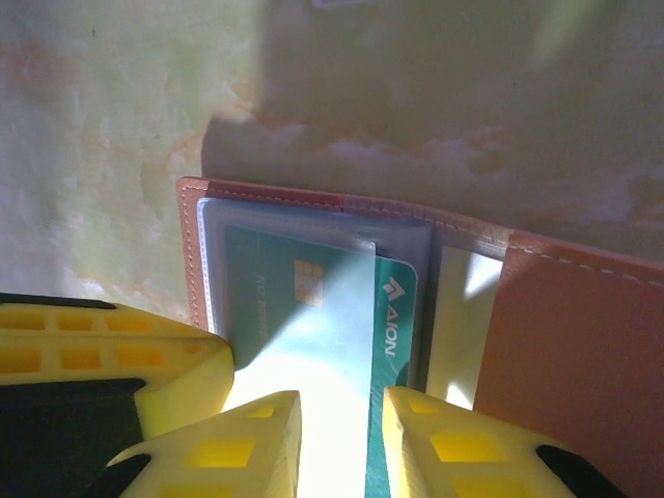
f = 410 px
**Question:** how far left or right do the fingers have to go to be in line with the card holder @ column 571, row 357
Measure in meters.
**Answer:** Right: 0.041 m.

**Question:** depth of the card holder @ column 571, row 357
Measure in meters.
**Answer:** Approx. 0.073 m.

